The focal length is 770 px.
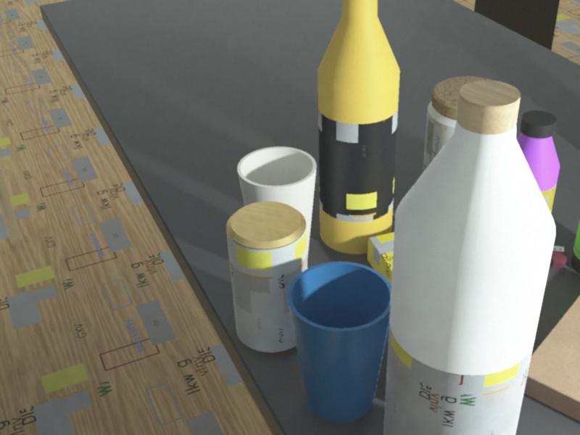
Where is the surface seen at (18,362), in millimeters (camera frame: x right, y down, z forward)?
(-555, 296, 1576)

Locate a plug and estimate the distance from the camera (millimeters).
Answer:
[558,257], 761 millimeters

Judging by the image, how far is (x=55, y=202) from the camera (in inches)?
81.26

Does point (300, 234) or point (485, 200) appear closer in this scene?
point (485, 200)

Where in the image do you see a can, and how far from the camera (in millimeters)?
(265, 272), 622 millimeters

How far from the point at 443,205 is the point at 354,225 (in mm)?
369

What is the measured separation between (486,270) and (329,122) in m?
0.348

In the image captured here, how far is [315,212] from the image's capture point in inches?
33.71

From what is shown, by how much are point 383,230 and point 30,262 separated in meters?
1.284

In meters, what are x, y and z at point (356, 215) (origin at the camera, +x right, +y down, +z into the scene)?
(0.066, -0.002, 0.765)

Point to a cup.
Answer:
(340,352)

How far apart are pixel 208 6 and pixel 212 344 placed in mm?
676

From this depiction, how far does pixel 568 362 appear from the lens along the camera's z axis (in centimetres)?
63.0

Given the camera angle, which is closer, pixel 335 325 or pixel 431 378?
pixel 431 378

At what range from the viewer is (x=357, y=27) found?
0.676m

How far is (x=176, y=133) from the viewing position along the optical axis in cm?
101.9

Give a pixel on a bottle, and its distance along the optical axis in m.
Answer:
(467, 278), 0.403 m

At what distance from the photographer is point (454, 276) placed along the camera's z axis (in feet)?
1.329

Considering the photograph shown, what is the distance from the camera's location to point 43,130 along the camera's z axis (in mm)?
2408

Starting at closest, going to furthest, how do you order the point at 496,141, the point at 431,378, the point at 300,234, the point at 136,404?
1. the point at 496,141
2. the point at 431,378
3. the point at 300,234
4. the point at 136,404

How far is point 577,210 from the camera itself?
84.3 cm
